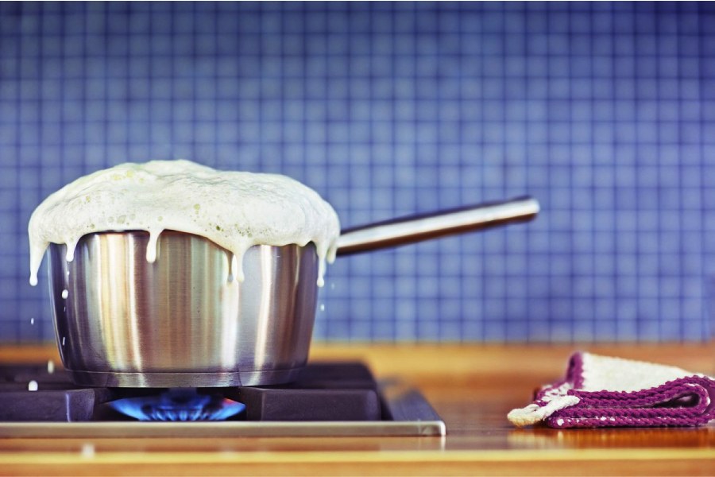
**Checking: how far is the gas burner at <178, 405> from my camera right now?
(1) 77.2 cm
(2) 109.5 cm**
1

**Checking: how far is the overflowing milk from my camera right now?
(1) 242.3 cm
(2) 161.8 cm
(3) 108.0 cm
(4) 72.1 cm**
4

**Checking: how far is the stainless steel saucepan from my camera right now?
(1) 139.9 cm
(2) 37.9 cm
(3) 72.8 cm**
3

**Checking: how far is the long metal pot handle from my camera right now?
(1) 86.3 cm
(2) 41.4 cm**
1

